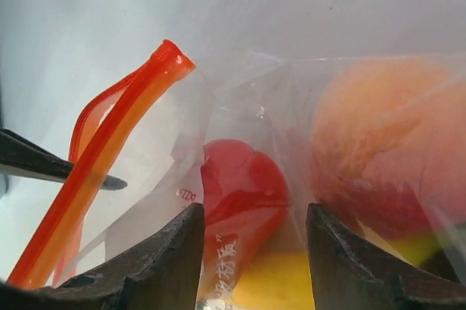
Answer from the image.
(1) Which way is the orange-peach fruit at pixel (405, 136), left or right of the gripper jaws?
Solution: Right.
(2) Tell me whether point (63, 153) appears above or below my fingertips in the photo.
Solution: Above.
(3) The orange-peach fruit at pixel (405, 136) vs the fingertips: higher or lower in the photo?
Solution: Higher.
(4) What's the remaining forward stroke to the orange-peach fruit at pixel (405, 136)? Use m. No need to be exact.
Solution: 0.03 m.
